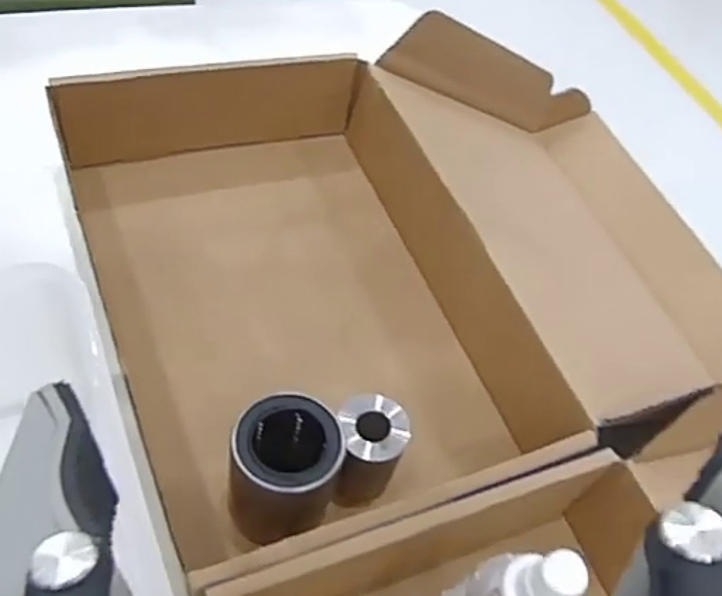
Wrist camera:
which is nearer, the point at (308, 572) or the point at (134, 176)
point at (308, 572)

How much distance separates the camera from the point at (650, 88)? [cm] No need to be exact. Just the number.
200

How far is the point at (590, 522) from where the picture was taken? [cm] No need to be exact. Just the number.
36

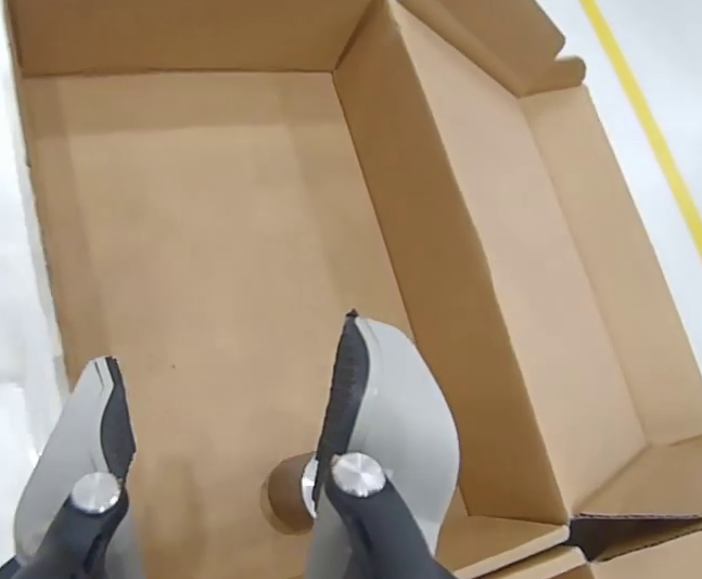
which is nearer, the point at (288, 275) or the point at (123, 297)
point at (123, 297)

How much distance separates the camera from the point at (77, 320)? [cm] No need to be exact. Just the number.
25

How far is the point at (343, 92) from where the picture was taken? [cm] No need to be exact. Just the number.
37

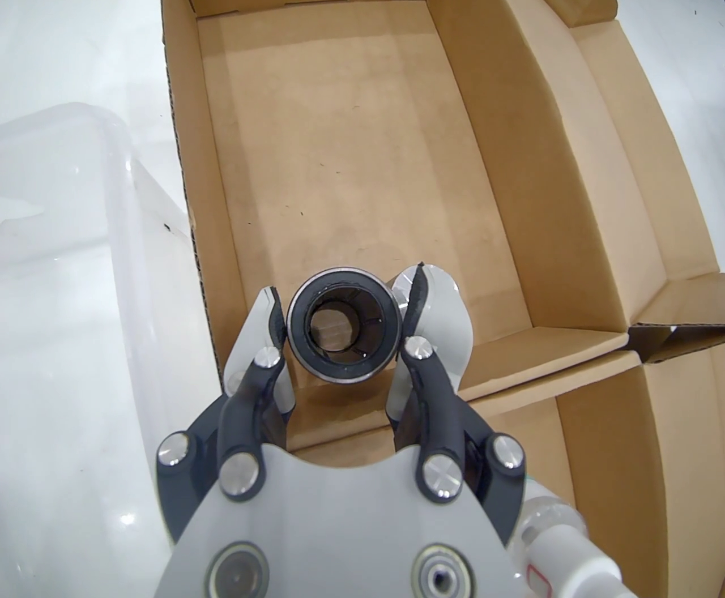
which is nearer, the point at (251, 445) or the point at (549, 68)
point at (251, 445)

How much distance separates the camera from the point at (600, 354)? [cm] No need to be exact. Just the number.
14

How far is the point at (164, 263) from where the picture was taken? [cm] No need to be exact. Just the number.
18

